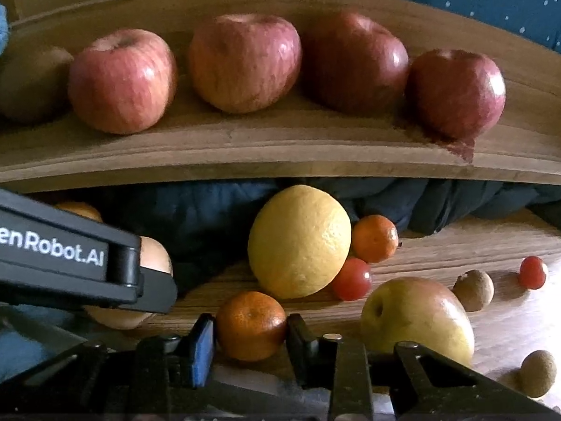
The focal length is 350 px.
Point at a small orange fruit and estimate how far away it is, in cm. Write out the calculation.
Pixel: (374, 242)
Opposite edges: (375, 215), (375, 263)
Size in the image = 263 - 215 = 48 px
Real size ~ 3.0 cm
Depth = focal length * real size / size in the image = 350 * 3.0 / 48 = 21.9 cm
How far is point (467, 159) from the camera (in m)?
0.187
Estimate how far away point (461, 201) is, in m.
0.217
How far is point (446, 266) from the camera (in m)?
0.216
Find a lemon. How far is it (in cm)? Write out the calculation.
Pixel: (299, 236)
Opposite edges: (257, 216), (339, 270)
Size in the image = sqrt((339 - 257)**2 + (270 - 216)**2) = 98 px
Real size ~ 5.2 cm
Depth = focal length * real size / size in the image = 350 * 5.2 / 98 = 18.6 cm
